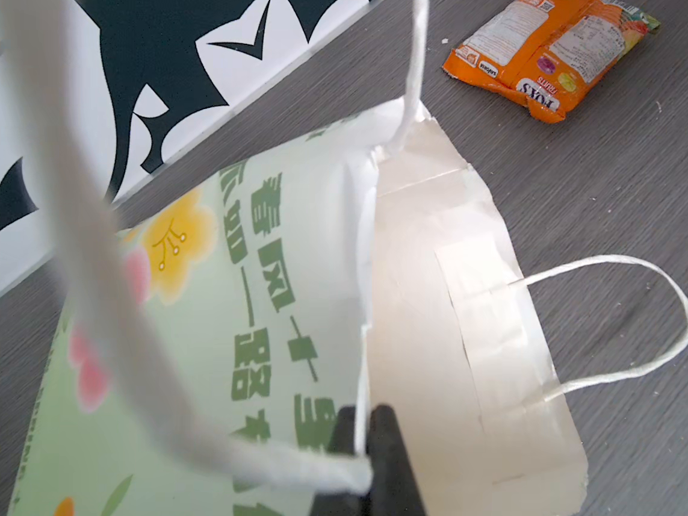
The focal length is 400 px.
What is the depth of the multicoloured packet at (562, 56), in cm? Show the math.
True span: about 11.2 cm
Edge pixels: (510, 3), (592, 87)
Span in pixels = sqrt((592 - 510)^2 + (87 - 3)^2) = 117 px
Distance from the camera = focal length * true span / span in pixels = 400 * 11.2 / 117 = 38.3 cm
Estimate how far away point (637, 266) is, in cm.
30.0
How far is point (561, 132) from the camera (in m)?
0.363
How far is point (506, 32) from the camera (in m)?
0.384
